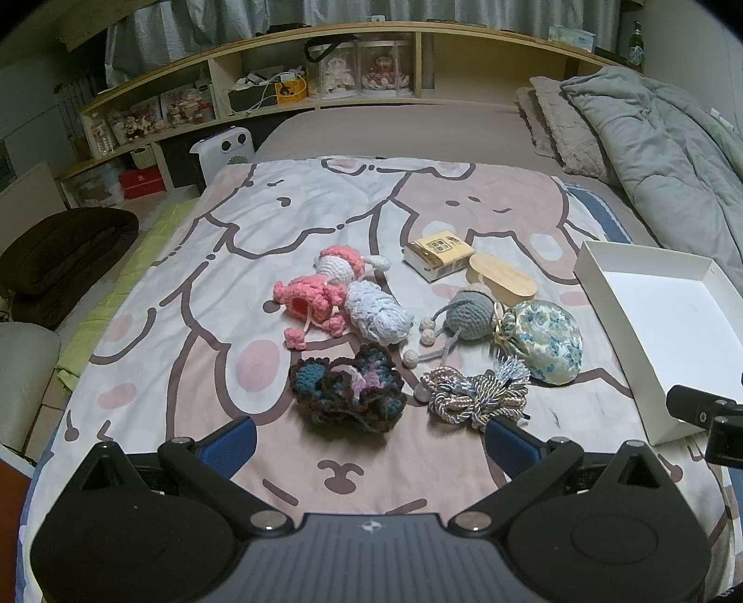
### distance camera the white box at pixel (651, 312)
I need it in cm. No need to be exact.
Looks like 35cm.

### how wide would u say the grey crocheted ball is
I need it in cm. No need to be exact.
Around 4cm, I'd say.

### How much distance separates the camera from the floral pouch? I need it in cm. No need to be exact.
The camera is 31cm from the floral pouch.

